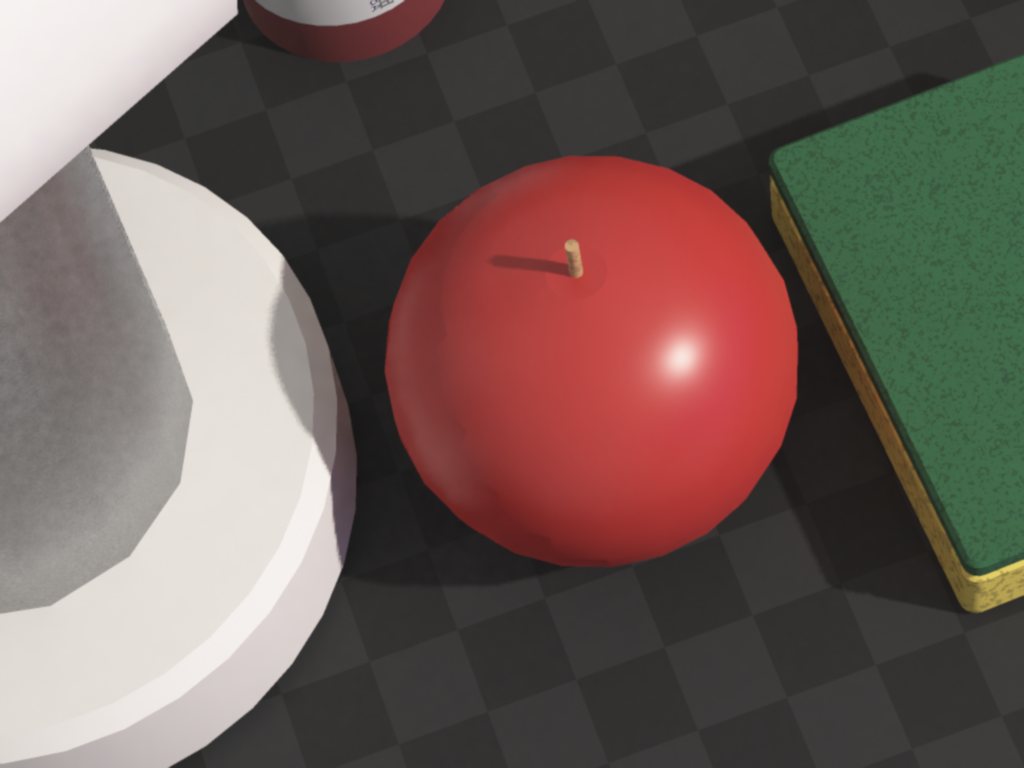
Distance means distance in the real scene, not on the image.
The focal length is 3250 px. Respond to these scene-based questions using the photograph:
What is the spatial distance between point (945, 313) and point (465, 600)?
11.1 cm

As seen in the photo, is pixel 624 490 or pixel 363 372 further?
pixel 363 372

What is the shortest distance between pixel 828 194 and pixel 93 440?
16.2 cm

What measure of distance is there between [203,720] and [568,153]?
0.15 metres

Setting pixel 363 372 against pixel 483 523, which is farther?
pixel 363 372

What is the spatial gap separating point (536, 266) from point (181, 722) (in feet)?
0.37

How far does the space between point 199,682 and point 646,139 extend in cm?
16.0

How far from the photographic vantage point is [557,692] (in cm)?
64.1

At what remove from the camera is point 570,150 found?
2.280 feet

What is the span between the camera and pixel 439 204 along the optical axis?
692mm

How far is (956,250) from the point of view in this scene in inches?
25.45

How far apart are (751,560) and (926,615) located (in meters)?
0.04

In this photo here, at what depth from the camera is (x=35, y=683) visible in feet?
2.02

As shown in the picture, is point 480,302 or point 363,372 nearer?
point 480,302

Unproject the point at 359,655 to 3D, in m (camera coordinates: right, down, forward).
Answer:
(-0.030, 0.054, 0.649)

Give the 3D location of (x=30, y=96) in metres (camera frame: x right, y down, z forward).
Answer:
(-0.071, -0.042, 0.479)

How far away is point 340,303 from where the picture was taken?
2.245 feet

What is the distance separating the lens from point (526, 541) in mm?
616

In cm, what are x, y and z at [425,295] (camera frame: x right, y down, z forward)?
(-1.6, -1.7, 61.2)

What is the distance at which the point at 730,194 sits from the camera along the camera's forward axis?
2.252ft

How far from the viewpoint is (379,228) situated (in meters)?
0.69
